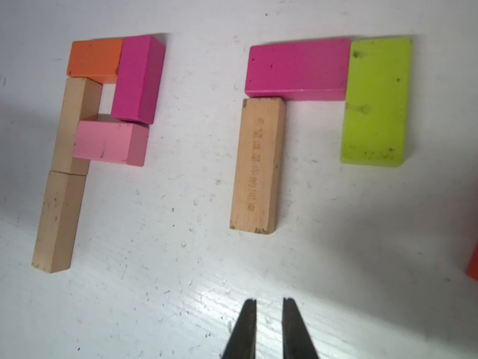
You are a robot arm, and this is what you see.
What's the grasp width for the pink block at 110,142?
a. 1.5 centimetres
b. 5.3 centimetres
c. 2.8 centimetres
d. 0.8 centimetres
c
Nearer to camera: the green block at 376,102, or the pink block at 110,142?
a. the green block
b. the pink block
a
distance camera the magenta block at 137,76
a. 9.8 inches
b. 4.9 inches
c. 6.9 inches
c
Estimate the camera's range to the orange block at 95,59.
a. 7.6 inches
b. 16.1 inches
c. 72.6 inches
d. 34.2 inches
a
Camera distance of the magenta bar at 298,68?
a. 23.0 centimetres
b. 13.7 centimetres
b
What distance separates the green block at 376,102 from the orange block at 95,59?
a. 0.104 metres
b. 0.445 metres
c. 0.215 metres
c
